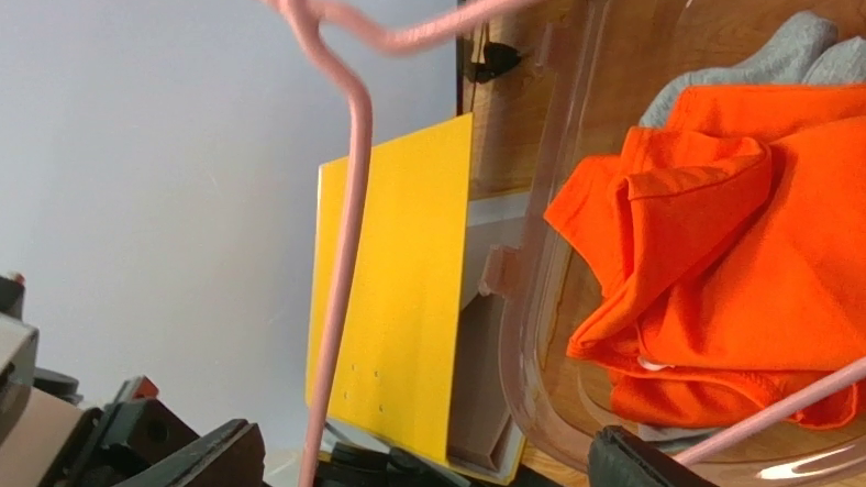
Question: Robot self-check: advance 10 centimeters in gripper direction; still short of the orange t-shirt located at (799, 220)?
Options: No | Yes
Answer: Yes

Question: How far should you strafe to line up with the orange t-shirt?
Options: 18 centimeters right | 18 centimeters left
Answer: 18 centimeters right

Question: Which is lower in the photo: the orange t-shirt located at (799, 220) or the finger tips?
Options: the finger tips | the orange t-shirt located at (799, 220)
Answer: the finger tips

